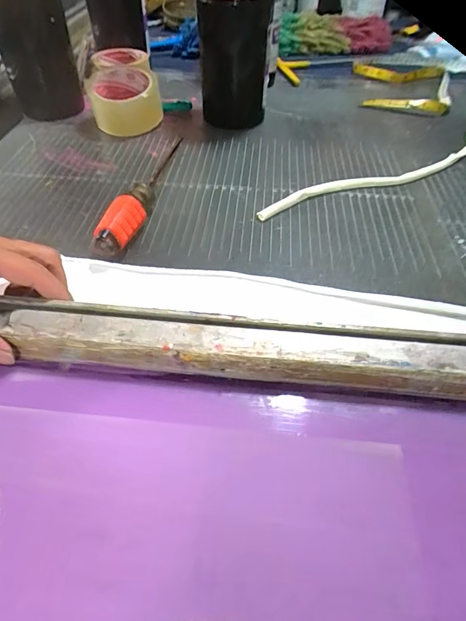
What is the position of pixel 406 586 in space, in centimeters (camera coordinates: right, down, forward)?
(9.2, 14.8, 21.4)

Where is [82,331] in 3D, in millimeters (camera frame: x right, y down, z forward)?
(-109, 15, 292)

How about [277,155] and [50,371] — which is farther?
[277,155]

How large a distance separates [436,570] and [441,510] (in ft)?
0.106

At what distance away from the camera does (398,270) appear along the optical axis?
382mm

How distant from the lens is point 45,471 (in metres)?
0.250

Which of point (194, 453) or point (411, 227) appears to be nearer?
point (194, 453)

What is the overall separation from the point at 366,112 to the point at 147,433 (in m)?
0.581

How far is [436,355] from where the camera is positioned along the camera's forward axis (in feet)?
0.912

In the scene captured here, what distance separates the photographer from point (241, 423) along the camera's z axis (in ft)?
0.889

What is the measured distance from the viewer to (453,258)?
1.275ft

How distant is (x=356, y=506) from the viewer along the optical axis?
0.240m

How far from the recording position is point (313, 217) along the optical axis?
1.448ft

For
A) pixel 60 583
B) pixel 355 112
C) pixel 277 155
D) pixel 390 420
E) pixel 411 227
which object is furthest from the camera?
pixel 355 112

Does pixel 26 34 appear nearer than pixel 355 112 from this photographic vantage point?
Yes

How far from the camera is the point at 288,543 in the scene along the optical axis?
228 millimetres

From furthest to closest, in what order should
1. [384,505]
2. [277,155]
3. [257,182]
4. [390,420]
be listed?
[277,155] → [257,182] → [390,420] → [384,505]

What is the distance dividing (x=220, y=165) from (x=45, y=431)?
0.377m

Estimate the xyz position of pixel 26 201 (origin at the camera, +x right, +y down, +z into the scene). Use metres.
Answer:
(-0.239, -0.126, 0.464)

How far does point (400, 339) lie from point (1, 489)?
0.280 metres

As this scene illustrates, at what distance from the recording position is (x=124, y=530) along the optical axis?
0.230 metres

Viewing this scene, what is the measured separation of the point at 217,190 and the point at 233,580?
0.390m

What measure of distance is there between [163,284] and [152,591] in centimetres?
24.1
